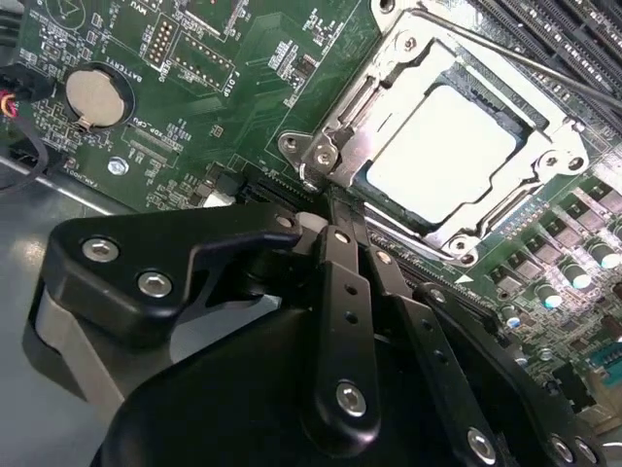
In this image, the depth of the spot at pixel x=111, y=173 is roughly 157mm.
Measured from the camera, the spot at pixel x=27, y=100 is 130mm away.
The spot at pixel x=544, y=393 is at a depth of 95mm.
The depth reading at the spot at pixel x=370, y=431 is 61mm.
